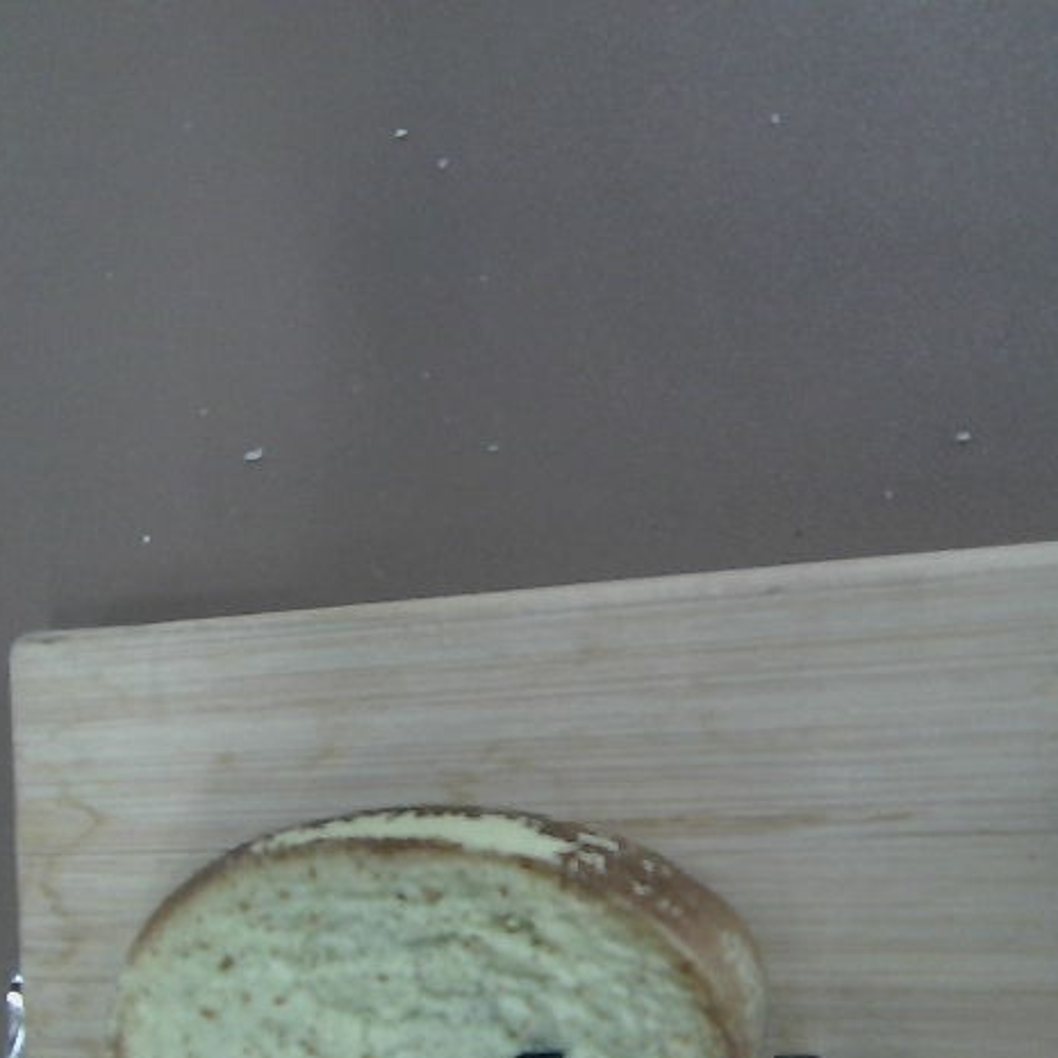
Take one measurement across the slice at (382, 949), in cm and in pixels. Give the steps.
Actual size ≈ 9.8 cm
Edge pixels: (130, 949), (754, 949)
Apparent size = 754 − 130 = 624 px
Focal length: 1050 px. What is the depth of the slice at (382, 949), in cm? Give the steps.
Distance = focal length × actual size / apparent size = 1050 × 9.8 / 624 = 16.5 cm
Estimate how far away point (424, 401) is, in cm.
20.2
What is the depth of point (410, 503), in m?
0.201
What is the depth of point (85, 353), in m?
0.221
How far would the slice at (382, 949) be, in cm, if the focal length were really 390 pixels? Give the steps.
Distance = focal length × actual size / apparent size = 390 × 9.8 / 624 = 6.1 cm
